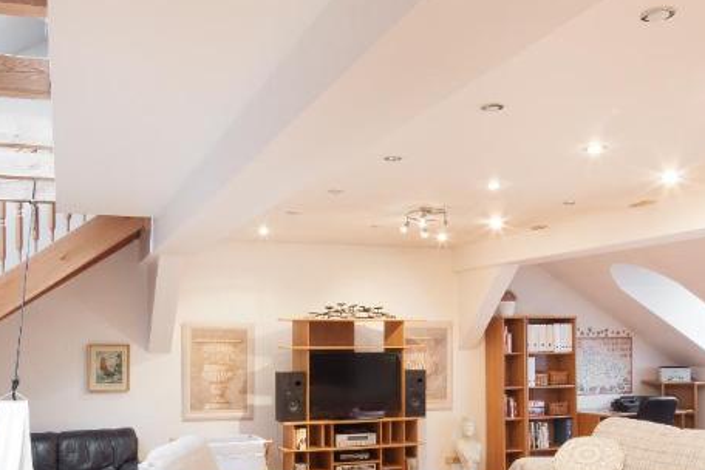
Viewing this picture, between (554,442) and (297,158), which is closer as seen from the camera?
(297,158)

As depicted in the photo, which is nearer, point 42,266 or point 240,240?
point 42,266

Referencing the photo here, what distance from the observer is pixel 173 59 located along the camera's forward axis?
2384mm

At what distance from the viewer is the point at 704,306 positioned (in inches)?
342

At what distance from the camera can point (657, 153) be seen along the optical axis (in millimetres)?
4140

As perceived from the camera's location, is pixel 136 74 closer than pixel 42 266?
Yes

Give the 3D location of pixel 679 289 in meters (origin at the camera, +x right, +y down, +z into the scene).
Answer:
(3.60, 0.66, 8.46)

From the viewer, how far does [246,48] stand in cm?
231

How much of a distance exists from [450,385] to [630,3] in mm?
5747

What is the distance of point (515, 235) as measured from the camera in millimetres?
6887

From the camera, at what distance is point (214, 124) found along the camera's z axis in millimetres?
3039

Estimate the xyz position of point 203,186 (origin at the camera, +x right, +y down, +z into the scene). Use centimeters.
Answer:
(-72, -22, 358)

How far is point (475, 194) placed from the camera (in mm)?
5103

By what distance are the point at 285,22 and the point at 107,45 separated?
21.8 inches

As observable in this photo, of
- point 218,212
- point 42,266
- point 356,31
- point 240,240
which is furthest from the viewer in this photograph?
point 240,240

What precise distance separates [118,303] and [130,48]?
468 centimetres

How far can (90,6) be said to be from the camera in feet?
6.66

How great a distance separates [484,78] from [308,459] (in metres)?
4.53

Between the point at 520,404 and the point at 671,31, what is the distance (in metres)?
5.70

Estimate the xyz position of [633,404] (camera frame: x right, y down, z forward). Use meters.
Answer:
(3.06, 1.88, 8.14)

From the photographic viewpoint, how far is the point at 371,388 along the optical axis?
6.70 meters

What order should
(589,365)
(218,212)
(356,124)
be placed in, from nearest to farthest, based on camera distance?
(356,124) < (218,212) < (589,365)

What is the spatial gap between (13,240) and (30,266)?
2.39ft
